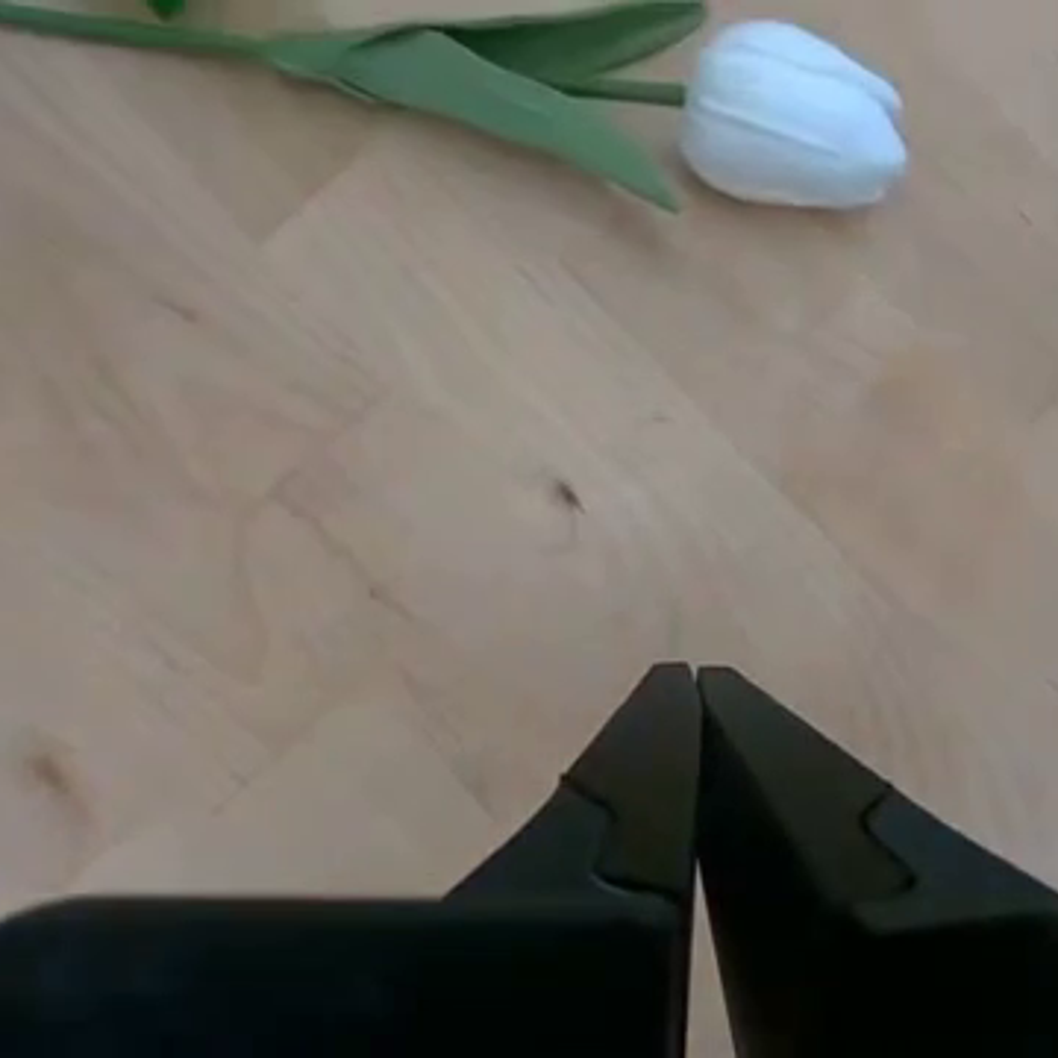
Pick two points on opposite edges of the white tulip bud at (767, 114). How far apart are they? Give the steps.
True size: about 4.4 cm
Edge pixels: (683, 114), (900, 114)
Apparent size = 900 - 683 = 217 px
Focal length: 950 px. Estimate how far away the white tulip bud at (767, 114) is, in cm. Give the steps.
Distance from the camera = focal length * true size / apparent size = 950 * 4.4 / 217 = 19.3 cm
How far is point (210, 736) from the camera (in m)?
0.208
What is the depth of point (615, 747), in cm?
8.1
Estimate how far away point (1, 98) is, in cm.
22.4
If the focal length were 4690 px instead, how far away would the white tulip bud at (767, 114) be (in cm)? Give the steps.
Distance from the camera = focal length * true size / apparent size = 4690 * 4.4 / 217 = 95.1 cm
